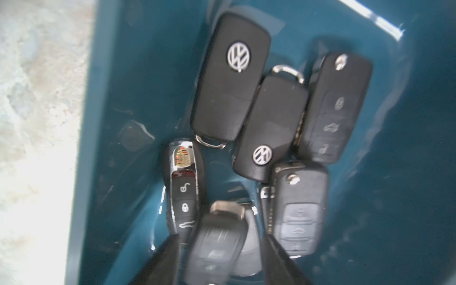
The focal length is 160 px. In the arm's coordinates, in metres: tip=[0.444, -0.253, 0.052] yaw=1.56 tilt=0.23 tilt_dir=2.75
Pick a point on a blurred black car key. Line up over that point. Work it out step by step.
Blurred black car key: pixel (215, 246)
Going straight down, the gripper lands at: (222, 239)
Gap right in the image ≈ -0.004 m
Gap up in the image ≈ -0.003 m
Image right, in the arm's axes = (cos(yaw), sin(yaw)) = (cos(1.56), sin(1.56)) = (0.011, 1.000)
Image up, in the arm's axes = (-sin(yaw), cos(yaw)) = (-1.000, 0.011)
Move = gap right * image right + gap up * image up = -0.004 * (0.011, 1.000) + (-0.003) * (-1.000, 0.011) = (0.003, -0.004) m
Target = tip + move = (0.444, -0.253) + (0.003, -0.004) = (0.447, -0.257) m
Distance to move = sqrt(0.003^2 + (-0.004)^2) = 0.005 m
Lined up before the move (within 0.02 m)? 0.005 < 0.02, so yes
